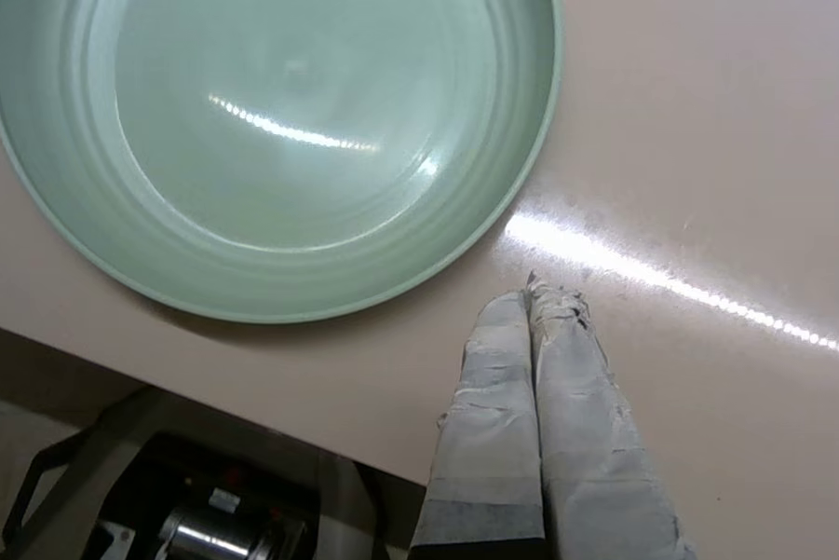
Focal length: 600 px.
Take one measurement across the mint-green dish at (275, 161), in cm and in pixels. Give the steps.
Actual span ≈ 17.6 cm
Endpoints: (12, 161), (533, 161)
Span in the image = 533 - 12 = 521 px
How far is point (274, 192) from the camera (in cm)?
22.8
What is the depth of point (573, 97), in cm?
23.4
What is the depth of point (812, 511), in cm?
23.1
